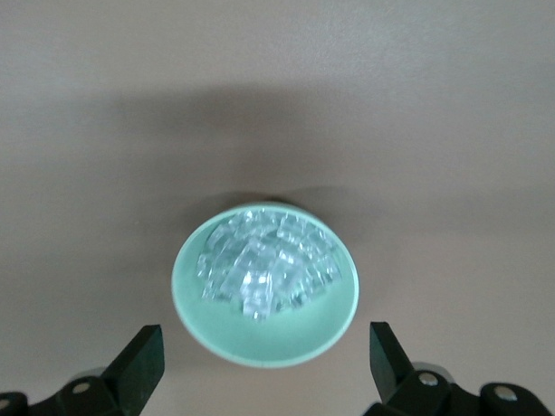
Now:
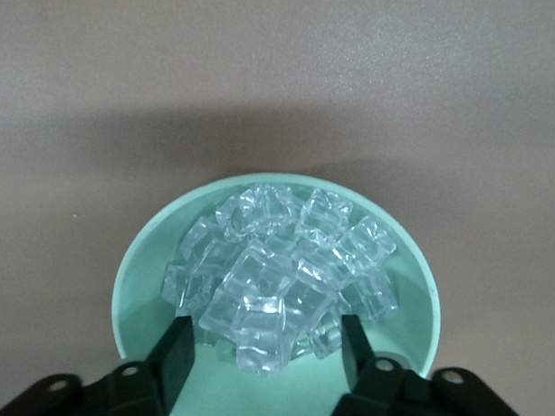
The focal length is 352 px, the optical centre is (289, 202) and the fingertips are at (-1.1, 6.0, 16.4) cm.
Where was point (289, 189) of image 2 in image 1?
[273, 210]
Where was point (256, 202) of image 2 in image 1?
[253, 217]
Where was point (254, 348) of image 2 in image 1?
[254, 303]
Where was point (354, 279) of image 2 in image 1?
[313, 262]
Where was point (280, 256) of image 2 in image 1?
[268, 248]
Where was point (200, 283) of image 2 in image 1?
[221, 264]
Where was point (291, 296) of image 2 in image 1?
[275, 272]
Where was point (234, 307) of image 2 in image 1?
[241, 279]
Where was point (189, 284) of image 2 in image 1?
[214, 265]
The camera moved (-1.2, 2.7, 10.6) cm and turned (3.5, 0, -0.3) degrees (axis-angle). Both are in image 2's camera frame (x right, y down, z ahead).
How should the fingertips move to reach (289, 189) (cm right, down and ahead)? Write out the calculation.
In image 1: (273, 210)
Lens distortion: small
Corrected for the turn = (273, 210) rotated by (-3.5, 0, 0.3) degrees = (273, 231)
Disparity in y = 231 - 189 = 42 px
Pixels from centre = 231 - 202 = 29 px
Depth = (focal length × move down - pixels from centre × move ahead) / disparity = (352 × 2.7 - 29 × 10.6) / 42 = (950.4 - 307.4) / 42 = 643 / 42 = 15.3 cm
Right of the camera = (x - centre x) × depth / focal length = (289 - 289) × 15.3 / 352 = 0.0 cm
Down from the camera = (y - centre y) × depth / focal length = (189 - 202) × 15.3 / 352 = -0.6 cm
Offset = (right, down, depth) - fingertips = (0.0, -0.6, 15.3) - (-1.1, 6.0, 16.4) = (1.1, -6.6, -1.1) cm
Is that point where the fingertips would close? no
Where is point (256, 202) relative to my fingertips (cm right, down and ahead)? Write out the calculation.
In image 1: (253, 217)
Lens distortion: small
Corrected for the turn = (253, 217) rotated by (-3.5, 0, 0.3) degrees = (253, 238)
Disparity in y = 238 - 202 = 36 px
Pixels from centre = 238 - 202 = 36 px
Depth = (focal length × move down - pixels from centre × move ahead) / disparity = (352 × 2.7 - 36 × 10.6) / 36 = (950.4 - 381.6) / 36 = 568.8 / 36 = 15.8 cm
Right of the camera = (x - centre x) × depth / focal length = (256 - 289) × 15.8 / 352 = -1.5 cm
Down from the camera = (y - centre y) × depth / focal length = (202 - 202) × 15.8 / 352 = 0.0 cm
Offset = (right, down, depth) - fingertips = (-1.5, 0.0, 15.8) - (-1.1, 6.0, 16.4) = (-0.4, -6.0, -0.6) cm
Is that point where the fingertips would close? no
